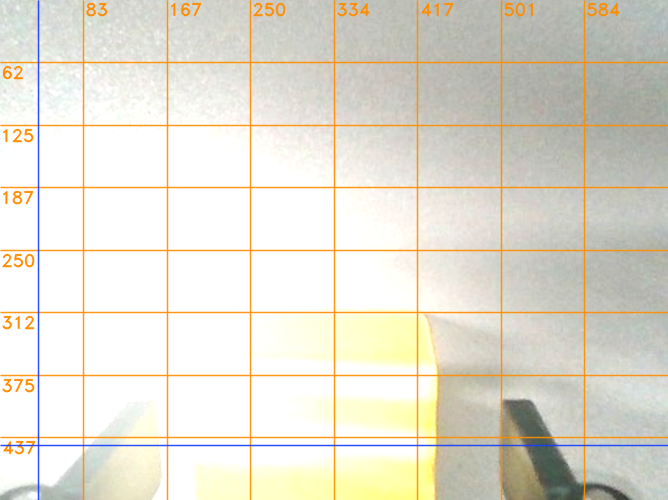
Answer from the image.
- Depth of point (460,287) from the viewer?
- approximately 17.3 centimetres
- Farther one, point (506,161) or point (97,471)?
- point (506,161)
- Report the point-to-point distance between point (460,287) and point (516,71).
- approximately 6.0 centimetres
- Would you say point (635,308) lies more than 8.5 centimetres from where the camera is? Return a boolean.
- true
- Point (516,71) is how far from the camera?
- approximately 16.5 centimetres
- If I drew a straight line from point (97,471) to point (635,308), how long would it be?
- approximately 13.8 centimetres
